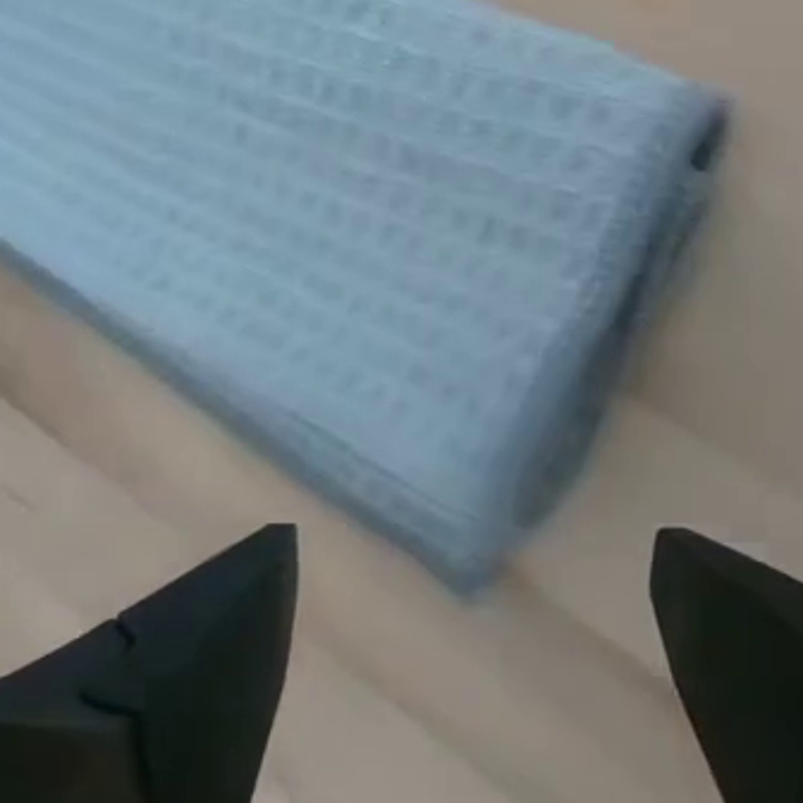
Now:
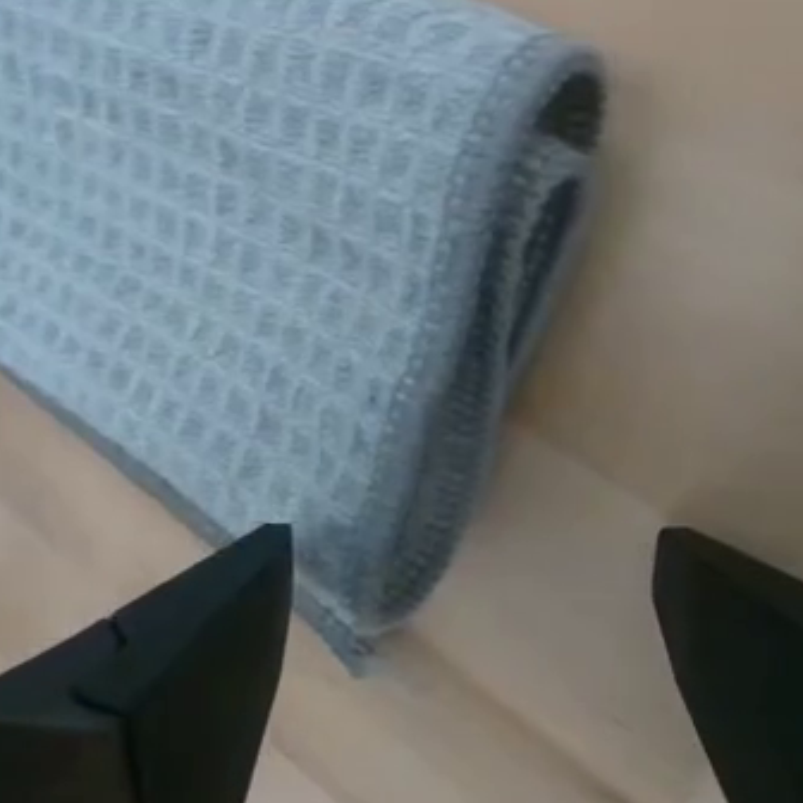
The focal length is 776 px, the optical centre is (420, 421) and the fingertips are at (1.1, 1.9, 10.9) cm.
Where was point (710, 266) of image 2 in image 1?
[787, 266]
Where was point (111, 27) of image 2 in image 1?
[305, 51]
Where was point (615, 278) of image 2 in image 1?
[709, 276]
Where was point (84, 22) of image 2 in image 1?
[278, 45]
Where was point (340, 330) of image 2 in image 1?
[499, 302]
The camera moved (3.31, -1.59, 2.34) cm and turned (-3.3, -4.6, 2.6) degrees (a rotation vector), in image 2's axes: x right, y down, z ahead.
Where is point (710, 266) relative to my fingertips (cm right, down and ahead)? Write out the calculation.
In image 1: (787, 266)
Lens distortion: small
Without the rotation = (787, 266) rotated by (3.3, 4.6, -2.6) degrees = (863, 192)
Parallax in x = 863 − 710 = 153 px
Pixels from centre = 863 − 420 = 443 px
Depth = (focal length × move right − pixels from centre × move ahead) ÷ parallax = (776 × 3.31 − 443 × 2.34) ÷ 153 = (2568.56 − 1036.62) ÷ 153 = 1531.94 ÷ 153 = 10.0 cm
Right of the camera = (x − centre x) × depth ÷ focal length = (710 − 420) × 10.0 ÷ 776 = 3.7 cm
Down from the camera = (y − centre y) × depth ÷ focal length = (266 − 421) × 10.0 ÷ 776 = -2.0 cm
From the fingertips = (right, down, depth) − fingertips = (3.7, -2.0, 10.0) − (1.1, 1.9, 10.9) = (2.6, -3.9, -0.9) cm
If I closed now, would that point be between the fingertips? no
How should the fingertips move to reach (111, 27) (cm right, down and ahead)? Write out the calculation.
In image 1: (305, 51)
Lens distortion: small
Without the rotation = (305, 51) rotated by (3.3, 4.6, -2.6) degrees = (348, 3)
Parallax in x = 348 − 111 = 237 px
Pixels from centre = 348 − 420 = -72 px
Depth = (focal length × move right − pixels from centre × move ahead) ÷ parallax = (776 × 3.31 − (-72) × 2.34) ÷ 237 = (2568.56 − (-168.48)) ÷ 237 = 2737.04 ÷ 237 = 11.5 cm
Right of the camera = (x − centre x) × depth ÷ focal length = (111 − 420) × 11.5 ÷ 776 = -4.6 cm
Down from the camera = (y − centre y) × depth ÷ focal length = (27 − 421) × 11.5 ÷ 776 = -5.8 cm
From the fingertips = (right, down, depth) − fingertips = (-4.6, -5.8, 11.5) − (1.1, 1.9, 10.9) = (-5.7, -7.7, 0.6) cm
If I closed now, would that point be between the fingertips? no
